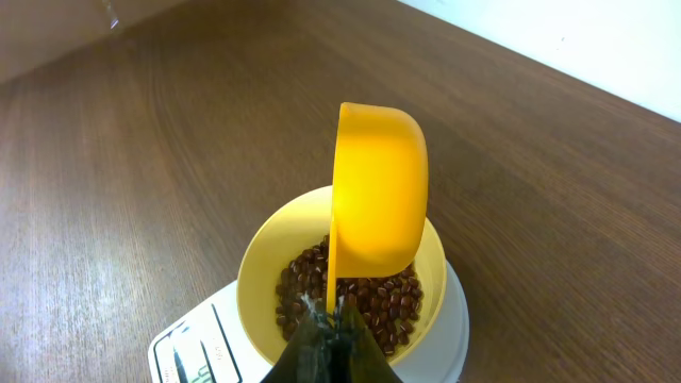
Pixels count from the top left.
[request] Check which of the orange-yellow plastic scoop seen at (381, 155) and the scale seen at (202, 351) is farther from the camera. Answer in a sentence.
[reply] From the camera's viewpoint, the farther of the orange-yellow plastic scoop seen at (381, 155) and the scale seen at (202, 351) is the scale.
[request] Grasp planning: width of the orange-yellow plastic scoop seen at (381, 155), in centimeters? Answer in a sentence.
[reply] From the image, the width of the orange-yellow plastic scoop seen at (381, 155) is estimated at 3 centimeters.
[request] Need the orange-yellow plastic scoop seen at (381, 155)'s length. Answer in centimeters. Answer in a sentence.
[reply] The actual length of the orange-yellow plastic scoop seen at (381, 155) is close to 5 centimeters.
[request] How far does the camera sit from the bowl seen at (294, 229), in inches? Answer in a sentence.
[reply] The estimated depth of the bowl seen at (294, 229) from the camera is 9 inches.
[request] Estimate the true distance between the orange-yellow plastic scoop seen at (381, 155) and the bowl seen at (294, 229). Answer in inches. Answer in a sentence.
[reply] In the real scene, the orange-yellow plastic scoop seen at (381, 155) and the bowl seen at (294, 229) are separated by 6 inches, point to point.
